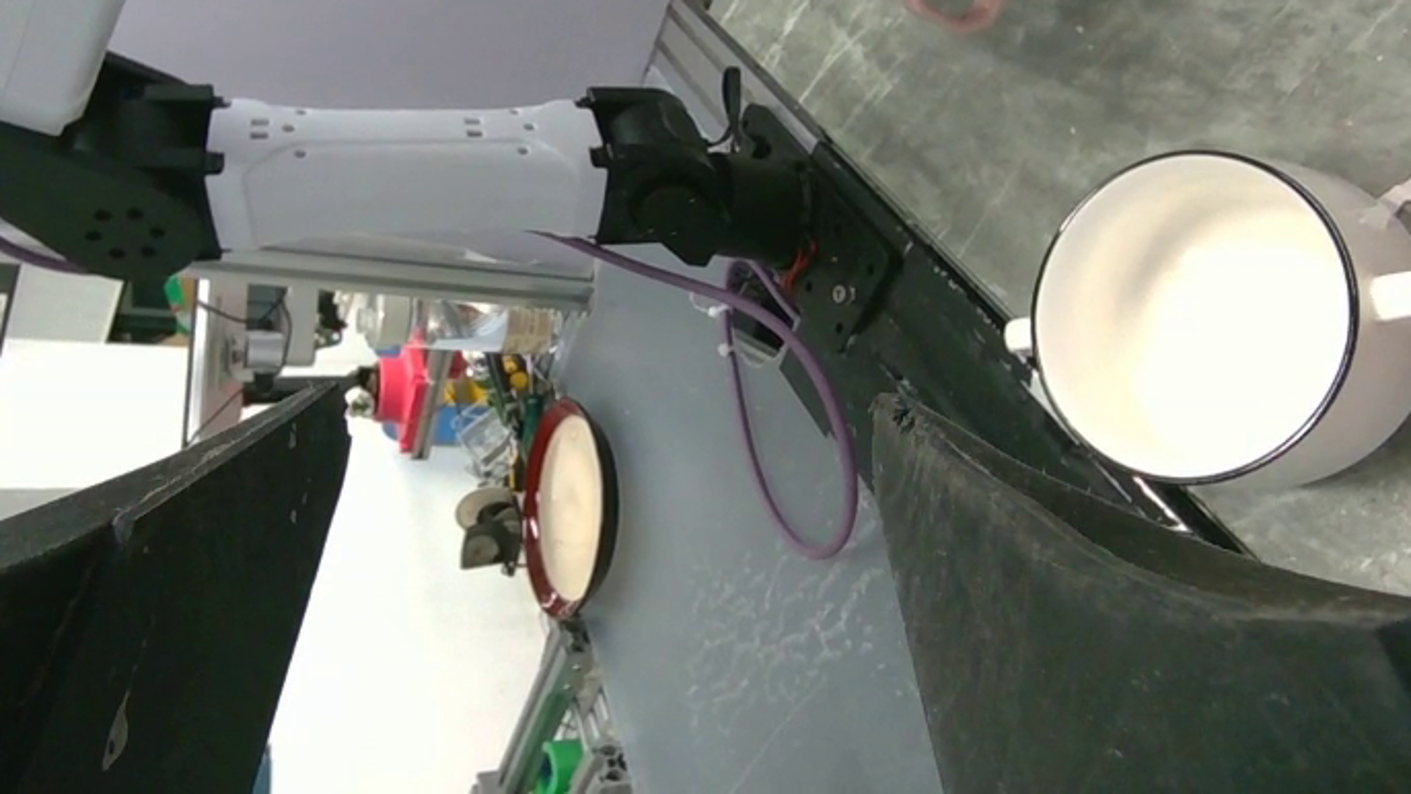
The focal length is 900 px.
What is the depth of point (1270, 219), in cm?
30.2
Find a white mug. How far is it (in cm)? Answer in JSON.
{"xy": [1228, 332], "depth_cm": 31.5}
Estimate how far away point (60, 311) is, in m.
3.48
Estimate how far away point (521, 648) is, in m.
2.89
